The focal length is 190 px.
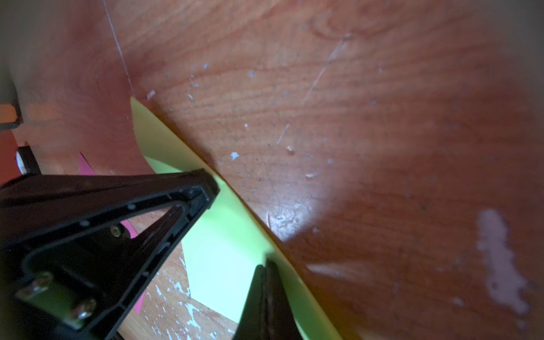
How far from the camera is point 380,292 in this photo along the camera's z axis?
0.229ft

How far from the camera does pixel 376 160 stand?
0.198ft

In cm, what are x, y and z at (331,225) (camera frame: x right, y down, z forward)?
(2.5, 2.1, 7.4)

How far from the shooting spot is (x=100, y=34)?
0.423 ft

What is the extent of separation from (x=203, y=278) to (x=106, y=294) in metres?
0.060

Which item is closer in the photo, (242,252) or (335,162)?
(335,162)

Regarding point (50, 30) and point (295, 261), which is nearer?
point (295, 261)

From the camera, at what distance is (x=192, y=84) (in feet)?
0.309

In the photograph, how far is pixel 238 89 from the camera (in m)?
0.081

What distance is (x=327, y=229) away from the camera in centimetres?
7.5

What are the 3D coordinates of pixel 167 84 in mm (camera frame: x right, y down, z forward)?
(-55, -42, 105)

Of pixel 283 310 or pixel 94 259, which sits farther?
pixel 94 259

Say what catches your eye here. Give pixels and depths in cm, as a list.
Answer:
- paper (224,244): 11.2 cm

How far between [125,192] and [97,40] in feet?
0.395

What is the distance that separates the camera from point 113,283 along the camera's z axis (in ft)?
0.292

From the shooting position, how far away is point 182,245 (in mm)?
140

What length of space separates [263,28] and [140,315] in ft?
1.076

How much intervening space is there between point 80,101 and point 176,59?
14.5 cm
